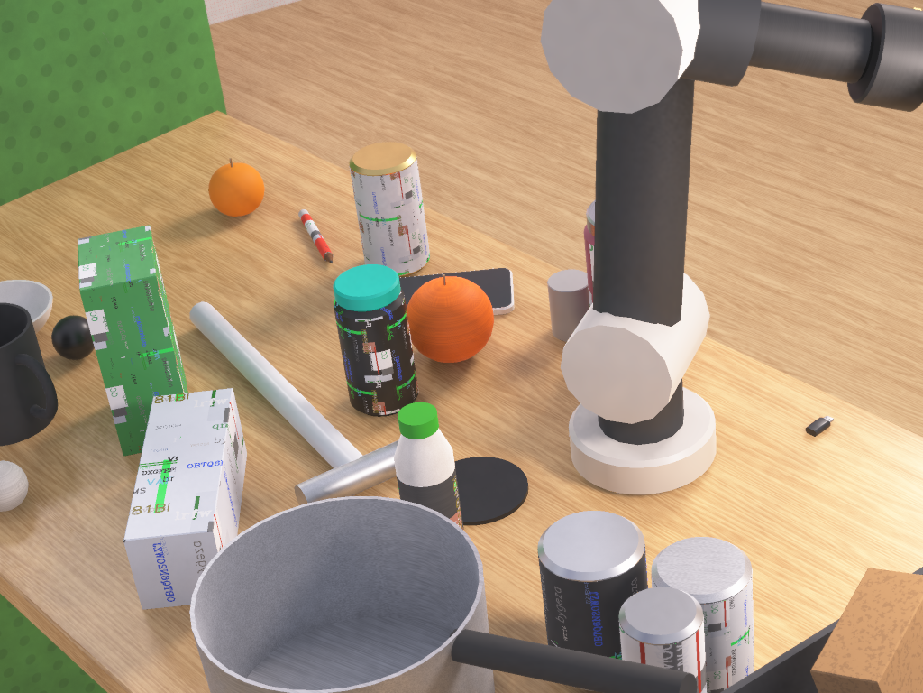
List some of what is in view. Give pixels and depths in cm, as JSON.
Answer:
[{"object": "pot", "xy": [373, 611], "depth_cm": 132.6}, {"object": "hammer", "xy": [300, 415], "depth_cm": 152.9}]

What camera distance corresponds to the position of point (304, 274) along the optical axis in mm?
1779

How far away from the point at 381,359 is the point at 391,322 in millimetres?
36

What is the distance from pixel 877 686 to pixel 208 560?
55.7 cm

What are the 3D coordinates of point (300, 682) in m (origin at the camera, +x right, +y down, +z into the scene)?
(-0.117, 0.244, 1.278)

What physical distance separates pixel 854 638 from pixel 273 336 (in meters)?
0.803

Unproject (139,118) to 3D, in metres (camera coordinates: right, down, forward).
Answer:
(-0.378, -0.267, 2.065)

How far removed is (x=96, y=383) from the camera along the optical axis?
1.651m

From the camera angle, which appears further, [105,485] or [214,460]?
[105,485]

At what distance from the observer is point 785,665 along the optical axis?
1083 millimetres

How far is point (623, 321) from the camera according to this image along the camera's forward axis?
1351mm

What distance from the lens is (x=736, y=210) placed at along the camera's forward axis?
3324 millimetres

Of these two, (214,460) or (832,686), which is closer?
(832,686)

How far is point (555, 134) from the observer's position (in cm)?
367.3

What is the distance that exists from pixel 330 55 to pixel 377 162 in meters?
2.512

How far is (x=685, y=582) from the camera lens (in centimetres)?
114.6

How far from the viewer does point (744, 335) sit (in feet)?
9.739

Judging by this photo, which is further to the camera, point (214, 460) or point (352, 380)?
point (352, 380)
